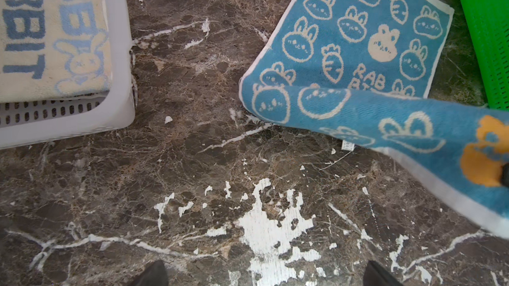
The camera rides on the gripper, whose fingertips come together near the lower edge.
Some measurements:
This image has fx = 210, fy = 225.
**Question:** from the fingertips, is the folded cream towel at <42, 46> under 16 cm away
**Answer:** No

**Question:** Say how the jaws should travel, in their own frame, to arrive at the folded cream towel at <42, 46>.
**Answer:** Left 25.3 cm / up 8.8 cm / forward 20.8 cm

